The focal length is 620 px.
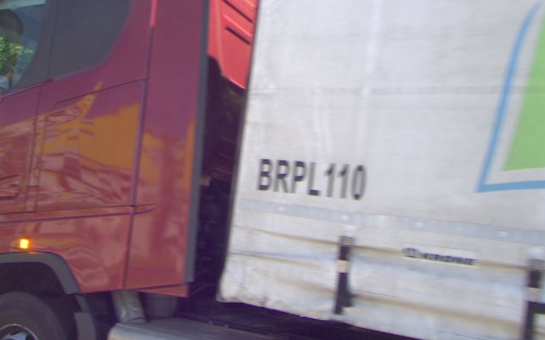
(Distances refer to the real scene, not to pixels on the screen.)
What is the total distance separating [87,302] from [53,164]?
821 millimetres

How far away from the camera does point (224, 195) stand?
311 centimetres

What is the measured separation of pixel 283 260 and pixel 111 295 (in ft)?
4.55

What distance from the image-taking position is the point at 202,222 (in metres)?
3.11

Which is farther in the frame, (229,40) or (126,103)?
(126,103)

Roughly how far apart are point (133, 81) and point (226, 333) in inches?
55.9

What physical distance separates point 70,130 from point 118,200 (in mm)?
522

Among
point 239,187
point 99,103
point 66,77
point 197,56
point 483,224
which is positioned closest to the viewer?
point 483,224

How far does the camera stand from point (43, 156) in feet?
12.2

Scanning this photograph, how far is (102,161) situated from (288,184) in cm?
119

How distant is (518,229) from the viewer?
93.1 inches

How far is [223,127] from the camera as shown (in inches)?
124

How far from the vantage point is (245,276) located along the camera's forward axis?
9.71 ft

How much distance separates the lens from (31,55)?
349 cm

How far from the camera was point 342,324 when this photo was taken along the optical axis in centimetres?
270

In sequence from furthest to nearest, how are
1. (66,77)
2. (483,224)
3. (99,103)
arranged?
(66,77) → (99,103) → (483,224)

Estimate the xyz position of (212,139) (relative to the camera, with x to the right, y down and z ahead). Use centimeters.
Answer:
(-31, -15, 318)

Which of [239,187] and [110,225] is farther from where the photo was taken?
[110,225]

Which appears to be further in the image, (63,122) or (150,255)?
(63,122)

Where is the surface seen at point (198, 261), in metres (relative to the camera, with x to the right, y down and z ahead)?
(-0.38, 0.44, 3.09)

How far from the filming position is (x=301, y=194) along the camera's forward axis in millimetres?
2912

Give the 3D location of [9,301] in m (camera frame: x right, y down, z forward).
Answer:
(-1.63, 0.77, 3.68)

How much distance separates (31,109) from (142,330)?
1532 mm
